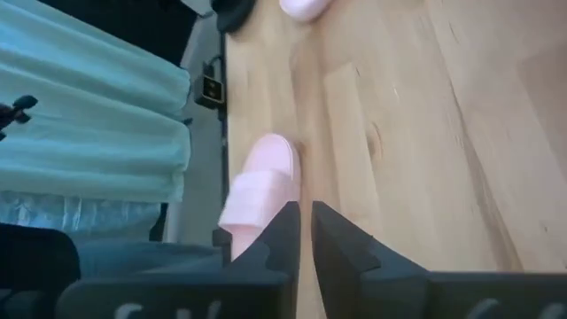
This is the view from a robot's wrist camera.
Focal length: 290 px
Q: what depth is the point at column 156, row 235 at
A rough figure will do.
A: The camera is 209 centimetres from the point at column 156, row 235.
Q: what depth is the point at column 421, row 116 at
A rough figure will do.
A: The camera is 28 centimetres from the point at column 421, row 116.
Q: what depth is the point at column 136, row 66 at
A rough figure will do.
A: The camera is 219 centimetres from the point at column 136, row 66.
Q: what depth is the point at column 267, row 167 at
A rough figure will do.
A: The camera is 37 centimetres from the point at column 267, row 167.
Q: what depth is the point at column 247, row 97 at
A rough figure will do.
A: The camera is 48 centimetres from the point at column 247, row 97.
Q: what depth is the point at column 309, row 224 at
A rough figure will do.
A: The camera is 35 centimetres from the point at column 309, row 224.
